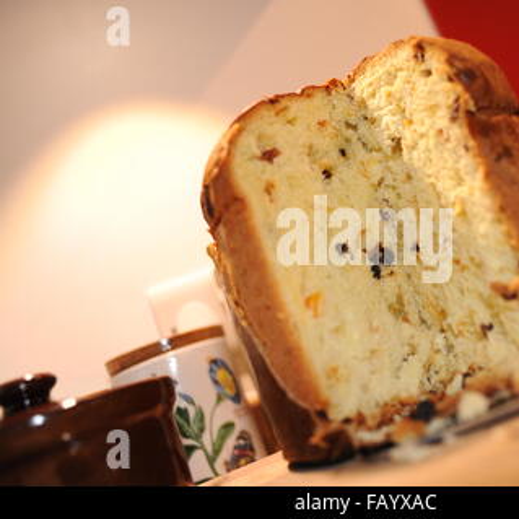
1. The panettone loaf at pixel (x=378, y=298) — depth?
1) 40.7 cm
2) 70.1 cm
1
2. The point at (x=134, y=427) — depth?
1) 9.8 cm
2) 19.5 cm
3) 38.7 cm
3
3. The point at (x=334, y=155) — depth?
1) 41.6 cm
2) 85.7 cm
1
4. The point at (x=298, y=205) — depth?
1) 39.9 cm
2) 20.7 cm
1
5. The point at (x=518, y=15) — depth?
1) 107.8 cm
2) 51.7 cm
2
